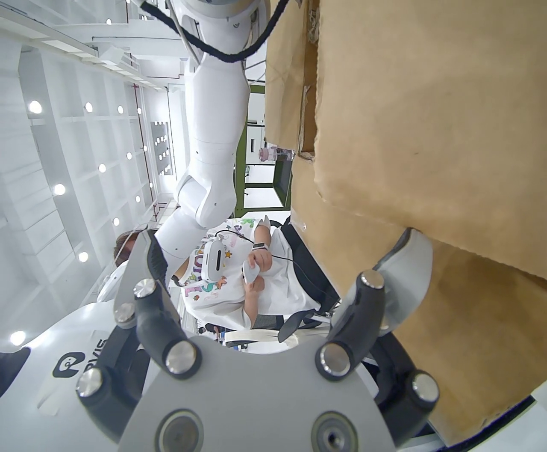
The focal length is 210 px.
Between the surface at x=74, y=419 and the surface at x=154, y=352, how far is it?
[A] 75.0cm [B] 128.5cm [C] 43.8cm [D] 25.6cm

D

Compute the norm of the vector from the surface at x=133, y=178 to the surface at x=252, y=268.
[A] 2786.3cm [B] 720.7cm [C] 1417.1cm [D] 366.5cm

B

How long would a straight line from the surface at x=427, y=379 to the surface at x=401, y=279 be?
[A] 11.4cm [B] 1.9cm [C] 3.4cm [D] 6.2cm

C

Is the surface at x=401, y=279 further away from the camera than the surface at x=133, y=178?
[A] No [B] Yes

A

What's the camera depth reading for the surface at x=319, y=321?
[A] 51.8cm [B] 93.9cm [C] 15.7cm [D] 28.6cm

B

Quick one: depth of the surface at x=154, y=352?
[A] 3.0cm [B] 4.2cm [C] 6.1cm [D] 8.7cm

C

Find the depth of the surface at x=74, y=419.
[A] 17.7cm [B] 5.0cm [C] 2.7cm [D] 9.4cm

A

